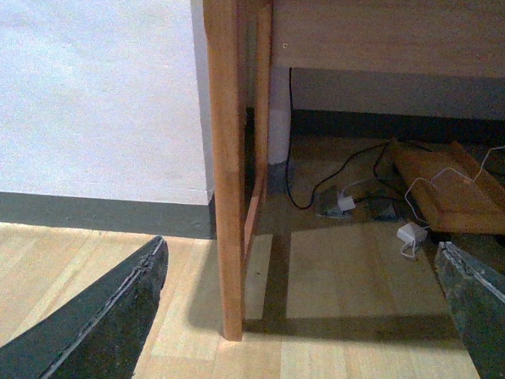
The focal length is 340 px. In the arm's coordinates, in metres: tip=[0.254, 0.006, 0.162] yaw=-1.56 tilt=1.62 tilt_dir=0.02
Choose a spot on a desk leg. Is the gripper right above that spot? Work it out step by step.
Desk leg: at (222, 160)
Going straight down, the gripper lands: below the picture
Error right in the picture ~ -0.069 m
Error up in the picture ~ 0.320 m
Picture right, in the arm's axes = (cos(yaw), sin(yaw)) = (cos(-1.56), sin(-1.56)) = (0.011, -1.000)
Picture up, in the arm's axes = (-sin(yaw), cos(yaw)) = (1.000, 0.011)
Move = error right * picture right + error up * picture up = -0.069 * (0.011, -1.000) + 0.320 * (1.000, 0.011) = (0.319, 0.073) m
New position = tip + move = (0.254, 0.006) + (0.319, 0.073) = (0.573, 0.079) m
Length of the move = sqrt(0.319**2 + 0.073**2) = 0.327 m
Lined up (within 0.02 m)? 0.327 >= 0.02, so no
